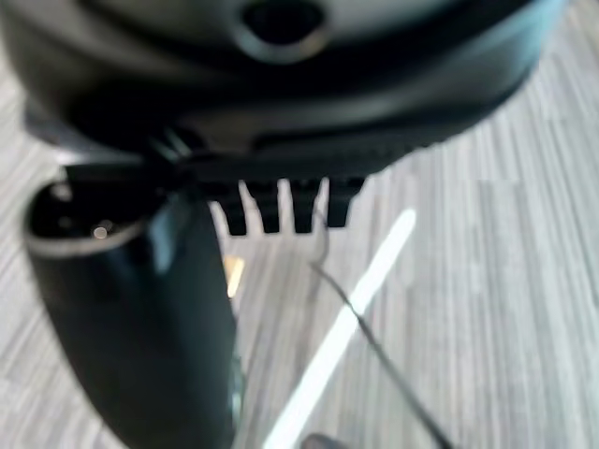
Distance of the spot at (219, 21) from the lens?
0.040 m.

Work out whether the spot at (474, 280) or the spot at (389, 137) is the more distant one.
The spot at (474, 280).

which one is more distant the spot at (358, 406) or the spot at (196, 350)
The spot at (358, 406).

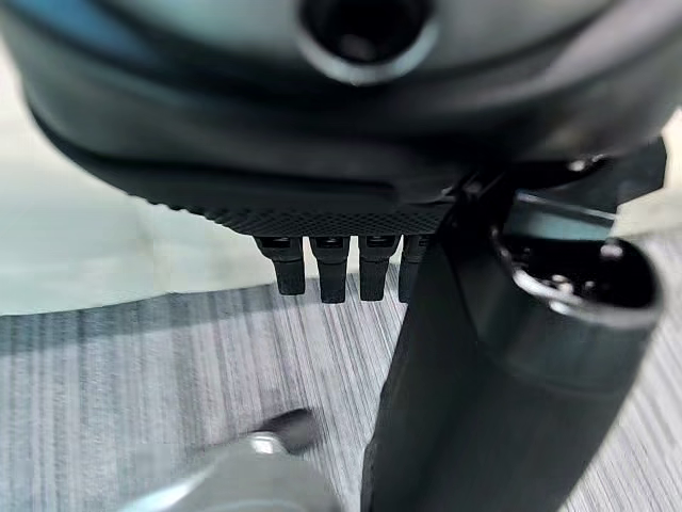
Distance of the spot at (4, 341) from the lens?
0.508 m.

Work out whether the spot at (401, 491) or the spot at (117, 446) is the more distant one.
The spot at (117, 446).

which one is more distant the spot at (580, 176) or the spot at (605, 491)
The spot at (605, 491).

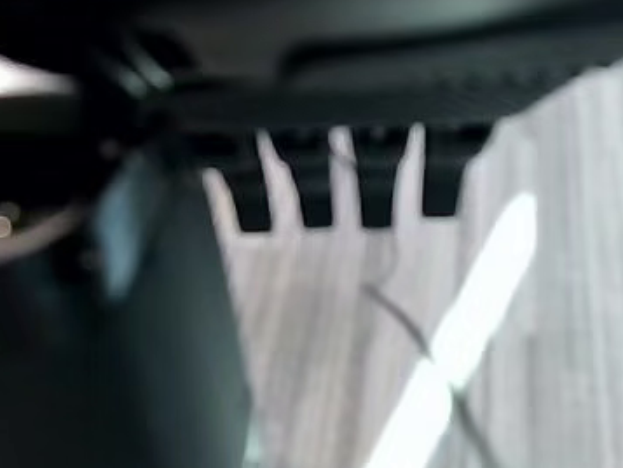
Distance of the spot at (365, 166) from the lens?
0.129 m.

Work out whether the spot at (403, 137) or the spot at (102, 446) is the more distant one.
The spot at (403, 137).

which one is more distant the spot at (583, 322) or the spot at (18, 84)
The spot at (583, 322).

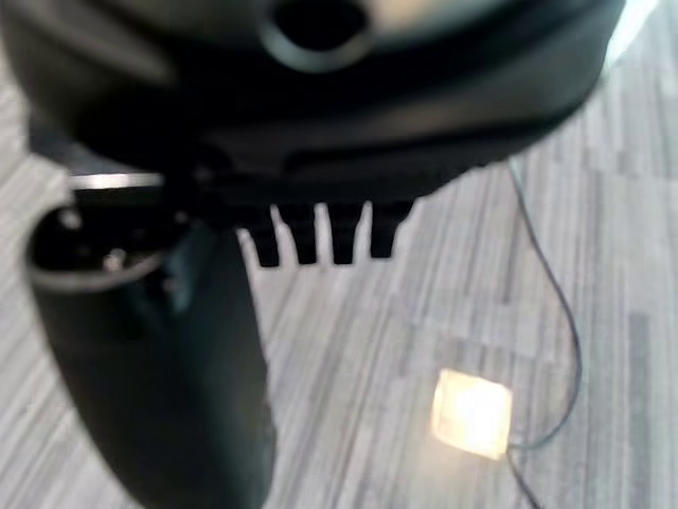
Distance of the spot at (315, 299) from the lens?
0.702 m.

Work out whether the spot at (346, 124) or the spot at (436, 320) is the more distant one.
The spot at (436, 320).

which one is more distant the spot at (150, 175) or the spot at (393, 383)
The spot at (393, 383).

